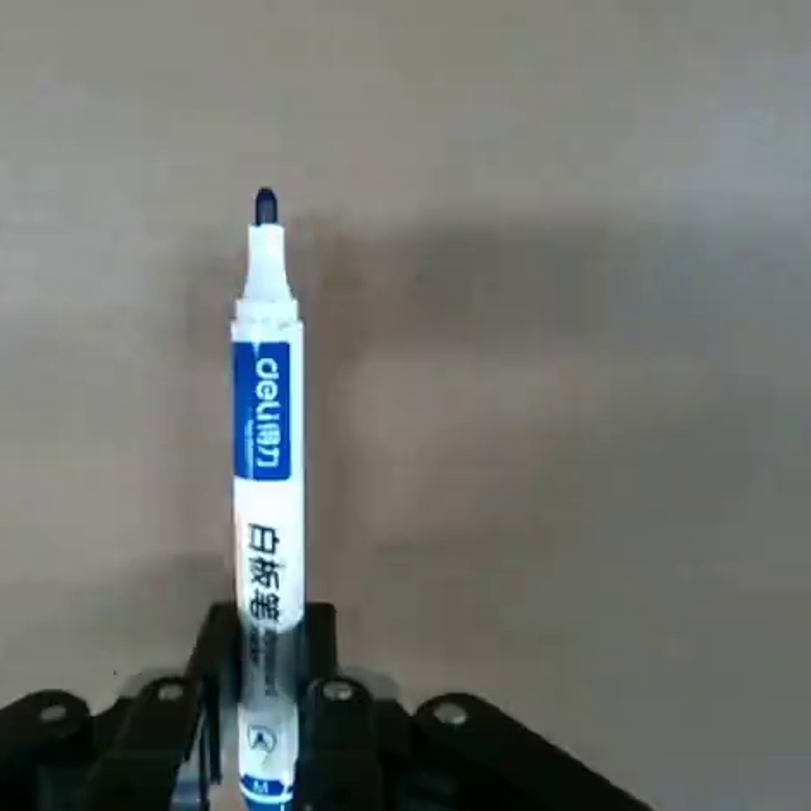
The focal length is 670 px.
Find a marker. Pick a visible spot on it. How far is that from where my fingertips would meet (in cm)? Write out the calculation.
Where the fingertips would meet: at (274, 639), depth ≈ 15.6 cm
Marker: at (266, 331), depth ≈ 12.8 cm
Forward = object depth − fingertip depth = 12.8 − 15.6 = -2.8 cm
Right of the fingertips ≈ 0.0 cm
Down from the fingertips ≈ -6.8 cm
Total distance = √(forward² + right² + down²) = √((-2.8)² + 0.0² + (-6.8)²) = 7.4 cm
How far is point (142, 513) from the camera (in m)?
0.18
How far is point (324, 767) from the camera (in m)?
0.08
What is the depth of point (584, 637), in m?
0.19
